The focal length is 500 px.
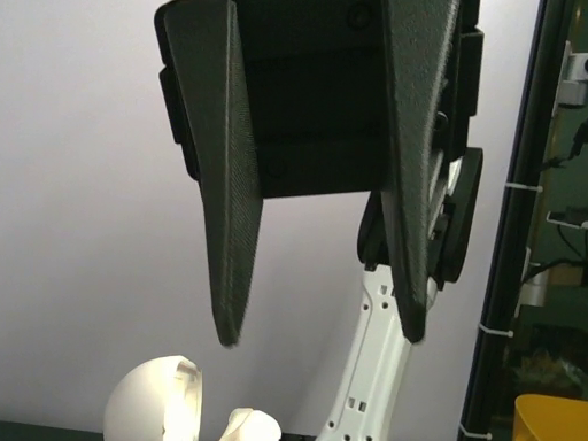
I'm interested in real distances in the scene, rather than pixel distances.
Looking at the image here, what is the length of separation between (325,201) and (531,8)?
368 mm

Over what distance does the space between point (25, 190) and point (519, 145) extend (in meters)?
0.701

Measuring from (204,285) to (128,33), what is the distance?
14.68 inches

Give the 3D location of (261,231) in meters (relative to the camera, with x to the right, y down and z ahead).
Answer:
(-0.049, 0.016, 0.727)

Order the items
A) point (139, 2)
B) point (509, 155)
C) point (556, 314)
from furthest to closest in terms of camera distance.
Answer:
1. point (556, 314)
2. point (509, 155)
3. point (139, 2)

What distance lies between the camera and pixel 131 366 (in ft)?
2.417

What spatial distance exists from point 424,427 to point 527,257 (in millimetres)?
297

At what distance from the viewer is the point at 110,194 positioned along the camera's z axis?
70.9cm

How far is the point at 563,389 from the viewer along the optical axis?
2853mm

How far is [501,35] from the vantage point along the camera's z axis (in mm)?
707

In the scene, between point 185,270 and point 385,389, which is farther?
point 185,270

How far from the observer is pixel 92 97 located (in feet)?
2.268

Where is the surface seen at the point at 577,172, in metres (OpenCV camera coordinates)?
(1.352, -0.225, 2.565)

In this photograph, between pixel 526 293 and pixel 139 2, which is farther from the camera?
pixel 526 293

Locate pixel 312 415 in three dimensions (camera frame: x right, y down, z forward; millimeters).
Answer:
(28, 300, 763)

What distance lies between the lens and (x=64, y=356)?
0.729 m

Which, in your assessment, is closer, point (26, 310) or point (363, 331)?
point (363, 331)

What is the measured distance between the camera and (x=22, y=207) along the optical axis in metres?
0.703

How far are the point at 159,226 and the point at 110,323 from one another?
16.8 centimetres

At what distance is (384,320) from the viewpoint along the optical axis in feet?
1.484

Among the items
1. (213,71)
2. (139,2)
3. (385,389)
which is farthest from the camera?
(139,2)

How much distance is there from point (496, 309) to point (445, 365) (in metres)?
0.113

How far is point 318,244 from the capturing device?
735mm
